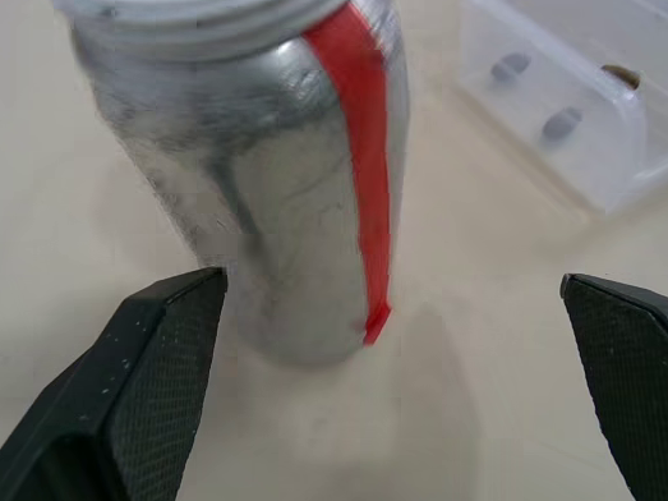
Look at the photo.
Is the point at (445, 341) nearer than 80 millimeters to the camera or not?
=> no
Is the point at (202, 184) nearer than 40 millimeters to the camera or not?
=> no
Is the point at (51, 390) nearer than 110 millimeters to the camera or not?
=> yes
Is the point at (233, 210) nearer than 160 millimeters to the camera or not?
=> yes
Is the point at (330, 230) nearer than 70 millimeters to the camera or not?
=> no
Is the point at (296, 159) nearer than 50 millimeters to the camera or not?
=> no
What depth does the camera see the point at (520, 189) at? Measure in mm. Just the number.
=> 173
